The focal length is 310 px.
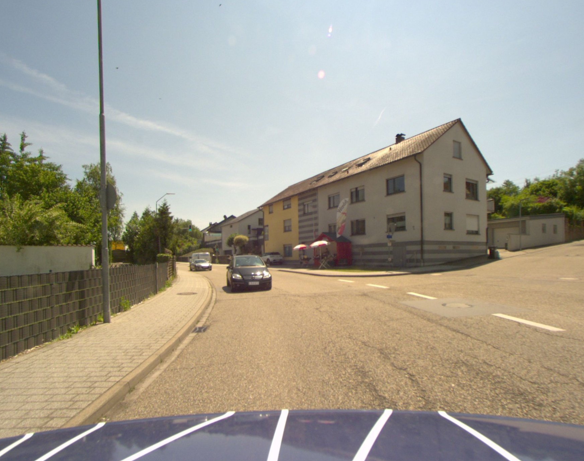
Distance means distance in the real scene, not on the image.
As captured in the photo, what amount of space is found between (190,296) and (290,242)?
78.3 feet

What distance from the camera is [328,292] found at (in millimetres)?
12385

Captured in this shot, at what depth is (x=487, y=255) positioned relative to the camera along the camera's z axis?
82.0 ft

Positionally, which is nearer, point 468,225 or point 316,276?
point 316,276

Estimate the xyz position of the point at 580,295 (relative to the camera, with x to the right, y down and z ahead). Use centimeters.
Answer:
(891, 205, 952)

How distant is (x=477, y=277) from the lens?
1533 cm

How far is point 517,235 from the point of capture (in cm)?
2807

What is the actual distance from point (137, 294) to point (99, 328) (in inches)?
111

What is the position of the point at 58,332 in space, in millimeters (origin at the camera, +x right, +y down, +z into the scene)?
(-4297, 1875, 5385)

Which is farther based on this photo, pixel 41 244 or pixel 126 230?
pixel 126 230

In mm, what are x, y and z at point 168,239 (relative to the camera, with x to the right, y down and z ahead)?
(-9093, 742, 22360)

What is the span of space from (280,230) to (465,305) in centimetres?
2975

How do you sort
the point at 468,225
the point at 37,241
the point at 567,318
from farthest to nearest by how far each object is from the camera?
the point at 468,225
the point at 37,241
the point at 567,318

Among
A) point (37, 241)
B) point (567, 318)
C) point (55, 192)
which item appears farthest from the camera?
point (55, 192)

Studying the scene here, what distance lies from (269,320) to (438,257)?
58.2 ft

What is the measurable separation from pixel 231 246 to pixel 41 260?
48109mm

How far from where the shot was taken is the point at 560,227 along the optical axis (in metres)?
34.1

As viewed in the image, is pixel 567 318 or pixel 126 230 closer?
pixel 567 318

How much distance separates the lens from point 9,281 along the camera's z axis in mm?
13417

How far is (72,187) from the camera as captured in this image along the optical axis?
71.3 ft

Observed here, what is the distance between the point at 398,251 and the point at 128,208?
2641 cm

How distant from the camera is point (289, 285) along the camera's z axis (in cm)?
1559

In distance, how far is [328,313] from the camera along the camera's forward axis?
8350 mm
